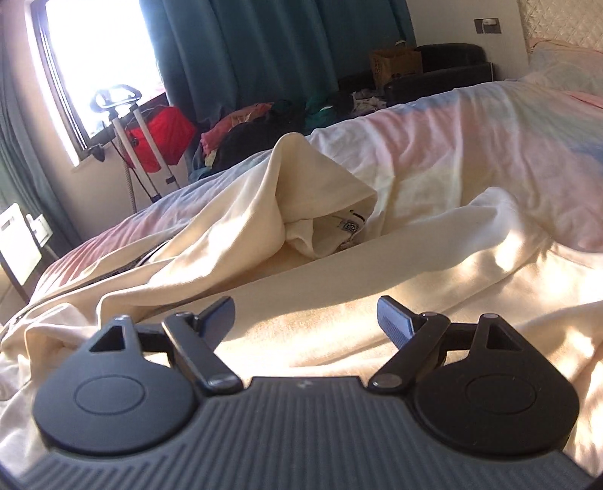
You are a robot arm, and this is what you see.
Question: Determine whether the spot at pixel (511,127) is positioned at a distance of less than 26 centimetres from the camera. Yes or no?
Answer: No

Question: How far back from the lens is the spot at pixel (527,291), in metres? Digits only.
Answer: 0.193

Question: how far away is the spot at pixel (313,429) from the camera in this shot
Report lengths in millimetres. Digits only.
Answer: 40

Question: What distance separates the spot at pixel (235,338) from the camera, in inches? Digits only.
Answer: 9.5

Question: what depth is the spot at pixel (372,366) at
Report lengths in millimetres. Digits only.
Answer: 189

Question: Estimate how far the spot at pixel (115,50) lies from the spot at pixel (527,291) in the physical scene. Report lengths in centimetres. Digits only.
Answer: 205.1

